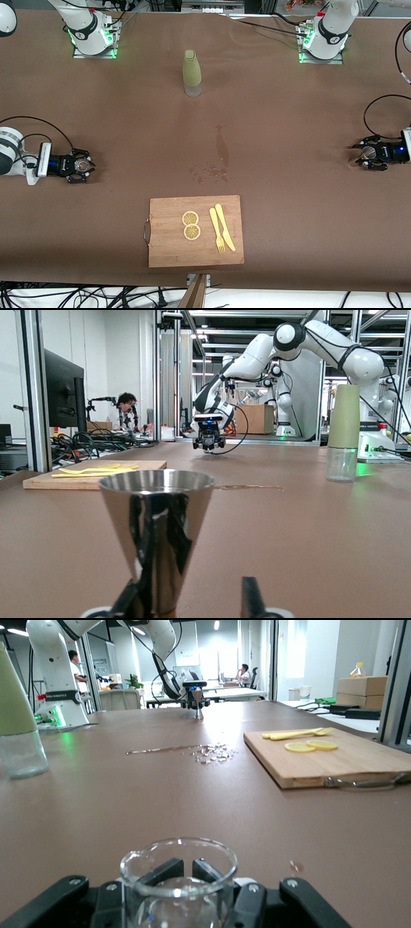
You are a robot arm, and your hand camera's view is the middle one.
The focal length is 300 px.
From the camera's viewpoint, the closer of the point at (x=194, y=524) and the point at (x=26, y=398) is the point at (x=194, y=524).
The camera sees the point at (x=267, y=601) at a depth of 23.0 centimeters.
The vector from the steel jigger located at (x=157, y=543) to the point at (x=220, y=604) has a length of 14.3 centimeters.
